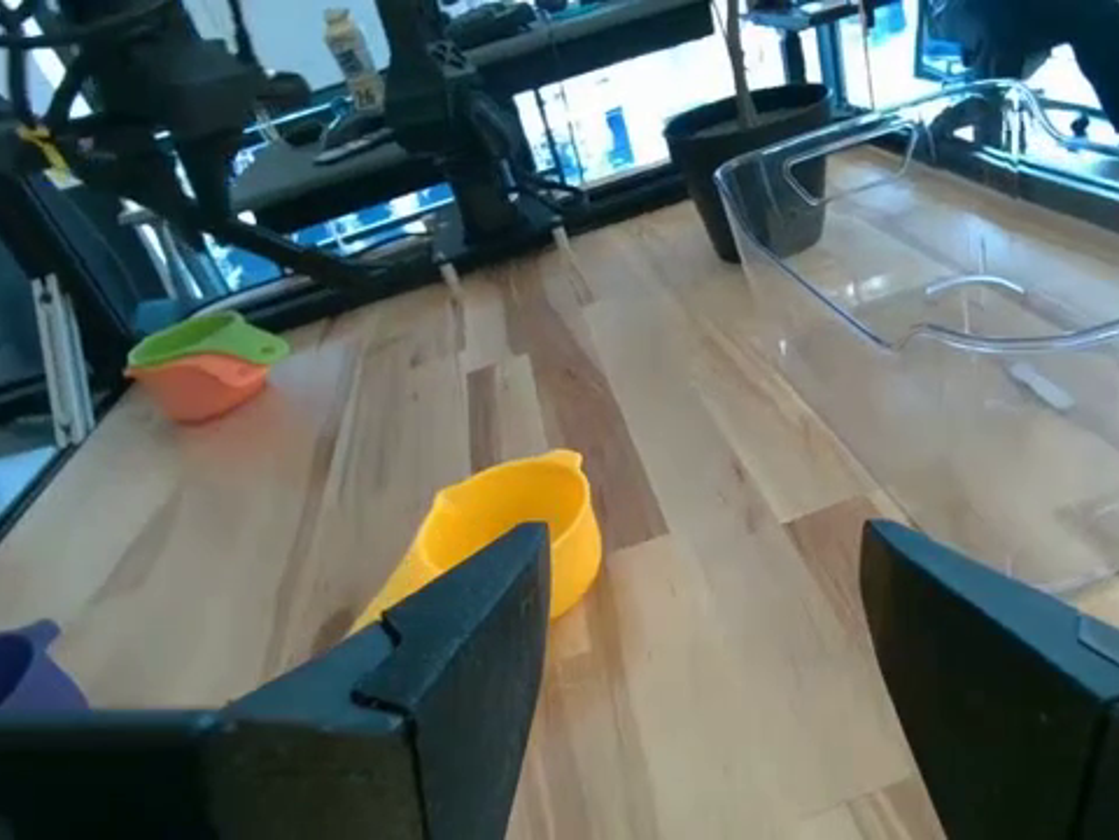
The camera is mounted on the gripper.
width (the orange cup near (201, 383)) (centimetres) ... 4.9
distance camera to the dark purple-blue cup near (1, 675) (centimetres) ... 30.5
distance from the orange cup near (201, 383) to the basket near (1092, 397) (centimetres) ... 56.0
